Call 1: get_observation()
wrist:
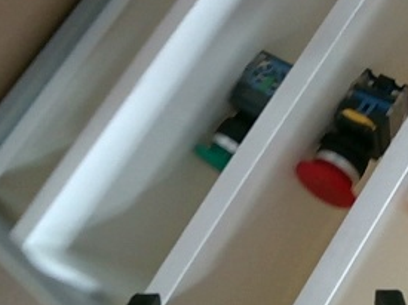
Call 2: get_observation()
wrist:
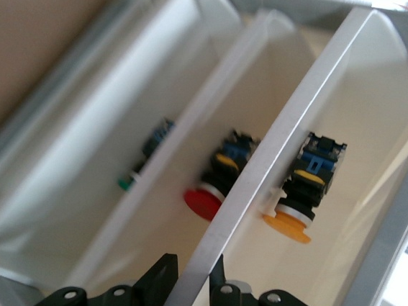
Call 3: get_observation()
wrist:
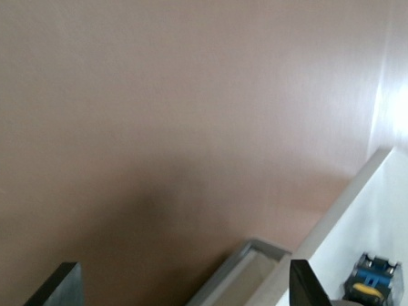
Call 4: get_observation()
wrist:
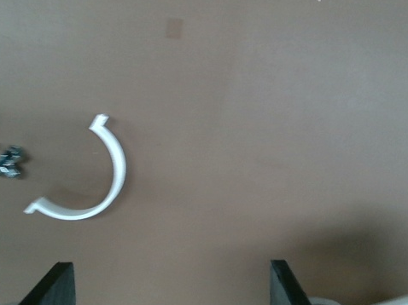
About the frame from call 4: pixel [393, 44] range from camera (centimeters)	48
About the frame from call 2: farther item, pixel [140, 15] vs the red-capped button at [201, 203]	pixel [140, 15]
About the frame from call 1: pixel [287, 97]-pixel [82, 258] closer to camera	pixel [287, 97]
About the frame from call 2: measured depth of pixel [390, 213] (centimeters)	14
